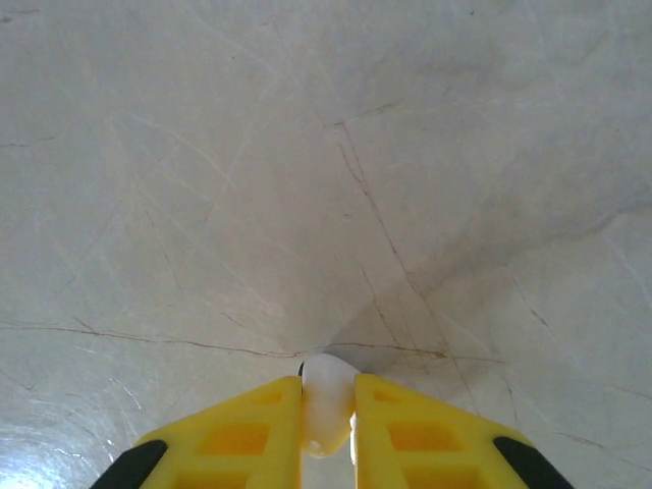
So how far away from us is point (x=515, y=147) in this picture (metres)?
0.077 metres
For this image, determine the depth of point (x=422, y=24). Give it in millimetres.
73 millimetres
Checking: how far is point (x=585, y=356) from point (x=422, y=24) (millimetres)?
78 millimetres
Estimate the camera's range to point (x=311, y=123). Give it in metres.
0.083 metres
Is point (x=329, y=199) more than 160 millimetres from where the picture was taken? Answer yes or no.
no
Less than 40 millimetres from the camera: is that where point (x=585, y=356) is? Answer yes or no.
no
